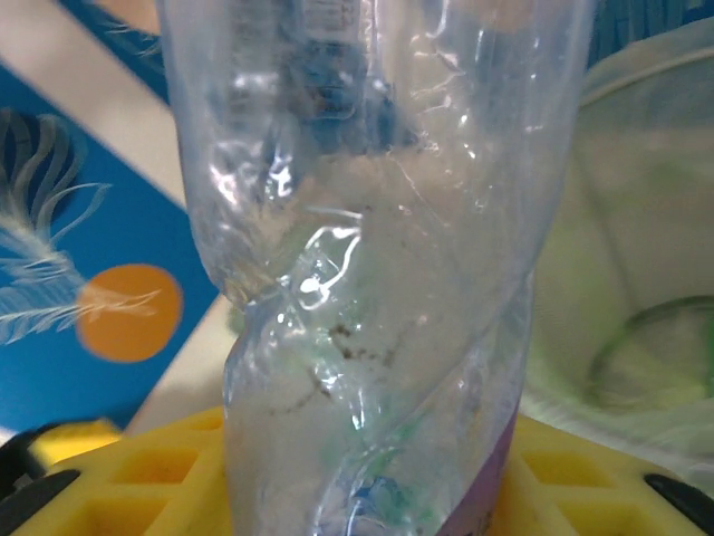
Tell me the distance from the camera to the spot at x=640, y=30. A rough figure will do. The camera depth at the spot at x=640, y=30 is 38 centimetres.
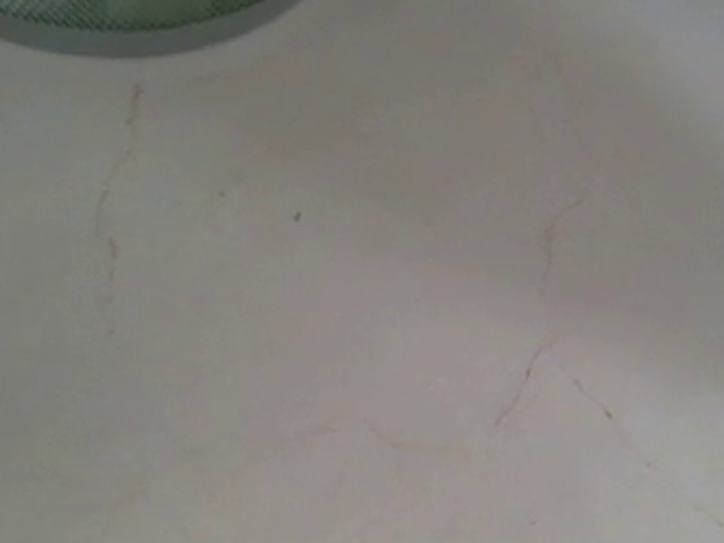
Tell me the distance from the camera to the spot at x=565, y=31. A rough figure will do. The camera depth at the spot at x=565, y=31 is 38 centimetres.
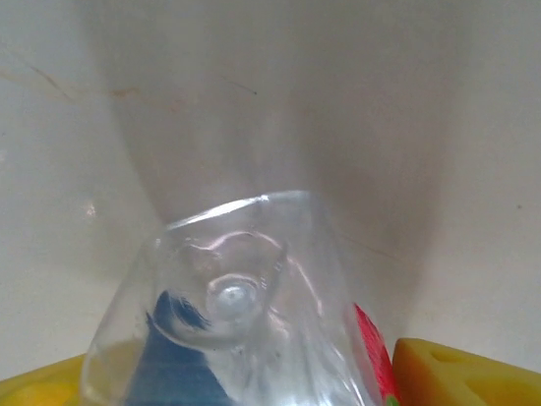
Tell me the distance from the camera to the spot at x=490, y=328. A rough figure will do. The camera depth at the spot at x=490, y=328 is 12 centimetres.
